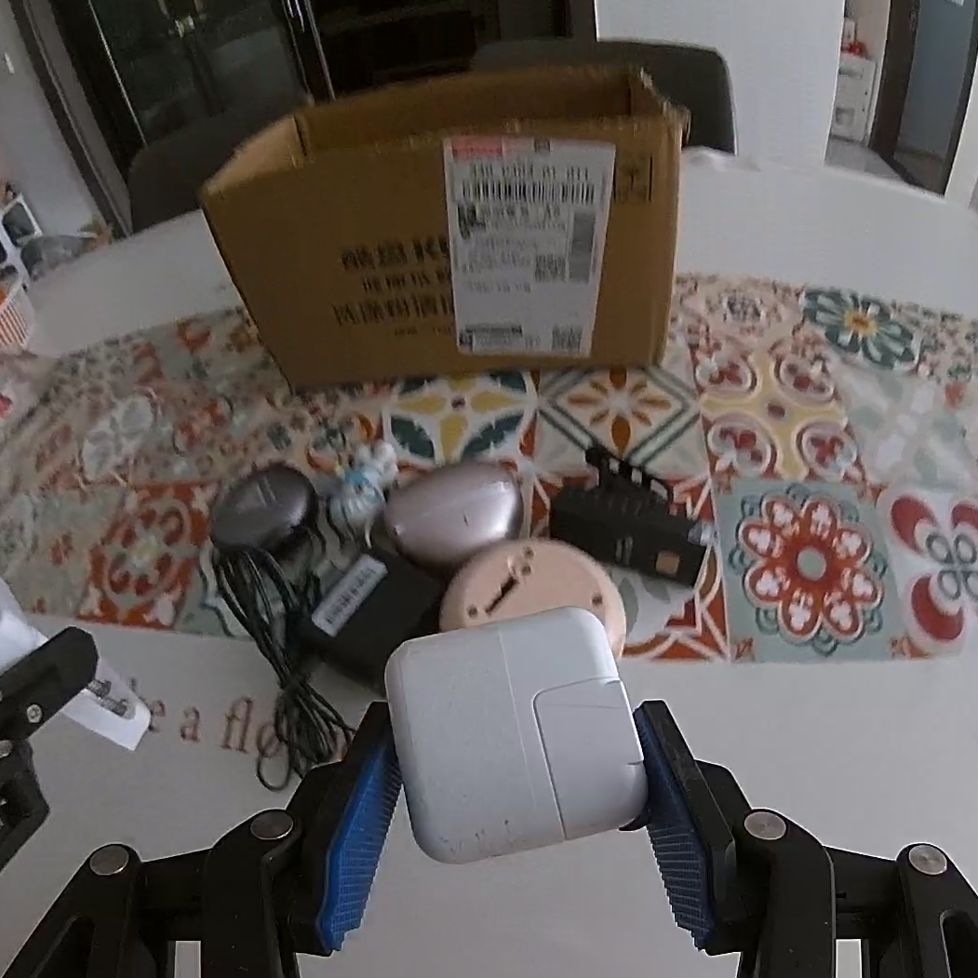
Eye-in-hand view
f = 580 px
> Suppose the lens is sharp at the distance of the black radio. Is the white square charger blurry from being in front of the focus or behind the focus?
in front of the focus
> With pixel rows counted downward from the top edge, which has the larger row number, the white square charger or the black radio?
the white square charger
